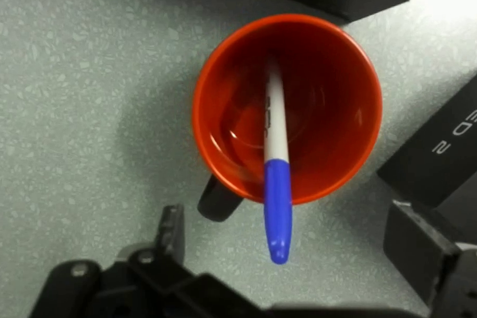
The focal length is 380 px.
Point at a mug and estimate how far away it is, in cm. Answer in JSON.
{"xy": [329, 76], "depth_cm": 21.1}
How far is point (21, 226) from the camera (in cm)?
29.4
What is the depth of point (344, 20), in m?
0.246
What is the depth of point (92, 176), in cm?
28.2
